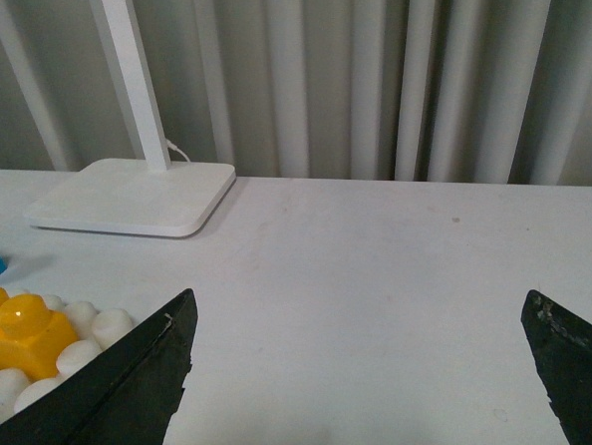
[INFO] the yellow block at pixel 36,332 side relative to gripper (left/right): left
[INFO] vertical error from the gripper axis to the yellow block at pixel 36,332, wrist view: down: 13.3 cm
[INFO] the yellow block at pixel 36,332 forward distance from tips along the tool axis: 11.0 cm
